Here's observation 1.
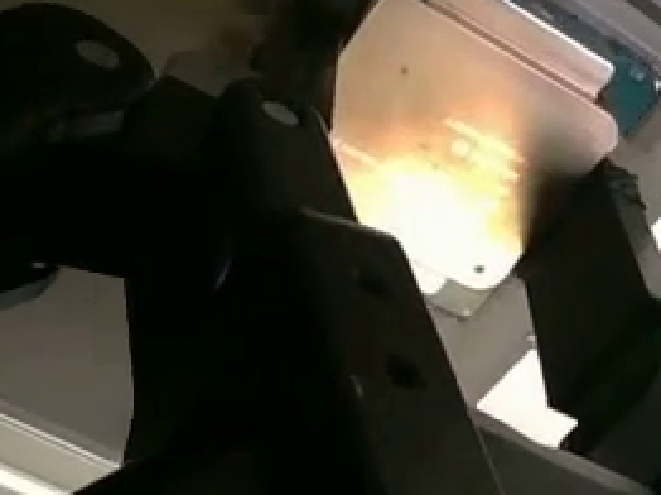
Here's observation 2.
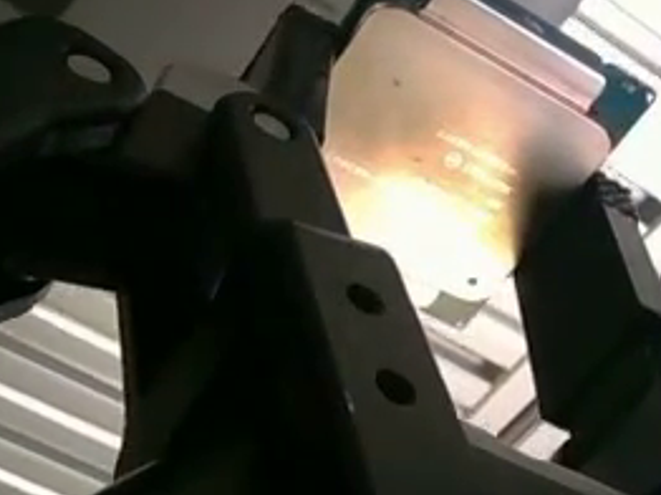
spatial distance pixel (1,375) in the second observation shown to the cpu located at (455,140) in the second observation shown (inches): 10.0
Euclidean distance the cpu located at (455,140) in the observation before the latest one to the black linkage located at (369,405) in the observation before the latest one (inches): 2.9
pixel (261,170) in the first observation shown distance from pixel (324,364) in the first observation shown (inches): 1.3
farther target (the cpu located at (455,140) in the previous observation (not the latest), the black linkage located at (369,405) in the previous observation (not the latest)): cpu
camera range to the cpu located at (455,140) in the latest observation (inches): 5.4
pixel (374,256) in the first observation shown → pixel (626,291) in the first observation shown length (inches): 2.0
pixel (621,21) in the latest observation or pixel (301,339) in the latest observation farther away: pixel (621,21) in the latest observation
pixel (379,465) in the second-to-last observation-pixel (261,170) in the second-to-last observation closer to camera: pixel (379,465) in the second-to-last observation
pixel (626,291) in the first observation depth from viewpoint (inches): 5.1
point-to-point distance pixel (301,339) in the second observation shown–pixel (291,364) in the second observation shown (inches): 0.1
